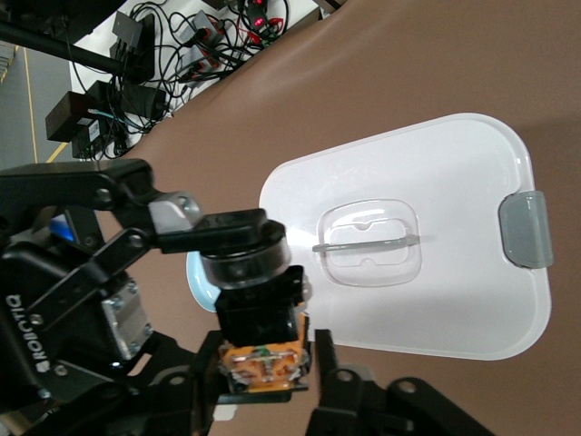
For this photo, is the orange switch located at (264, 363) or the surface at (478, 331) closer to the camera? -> The closer one is the orange switch located at (264, 363).
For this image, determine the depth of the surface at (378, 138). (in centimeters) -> The surface at (378, 138) sits about 38.4 cm away.
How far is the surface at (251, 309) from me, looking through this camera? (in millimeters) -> About 133 mm from the camera.
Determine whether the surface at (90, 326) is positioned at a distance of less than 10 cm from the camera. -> no
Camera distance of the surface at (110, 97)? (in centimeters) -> 110.4 cm from the camera.
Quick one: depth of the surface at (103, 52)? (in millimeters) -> Maybe 1134 mm.
